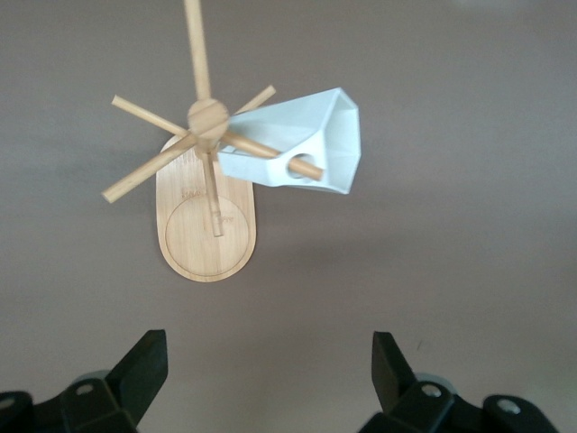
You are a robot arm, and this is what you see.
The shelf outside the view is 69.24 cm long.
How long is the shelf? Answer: 69.24 cm
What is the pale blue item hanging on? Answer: a peg of the wooden rack
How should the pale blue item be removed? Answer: slide it gently off along the peg
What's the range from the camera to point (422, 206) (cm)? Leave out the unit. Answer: 59.3
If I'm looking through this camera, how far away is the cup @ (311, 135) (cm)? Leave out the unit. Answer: 24.8
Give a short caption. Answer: Light-blue cup on a wooden peg stand
